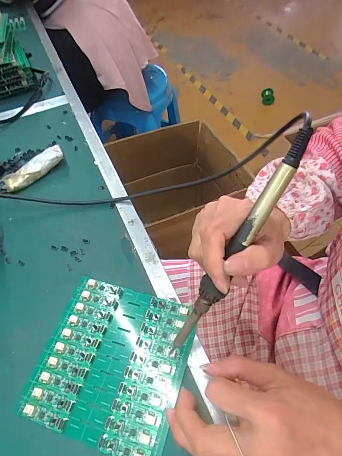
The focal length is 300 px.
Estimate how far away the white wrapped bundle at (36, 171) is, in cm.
42.4
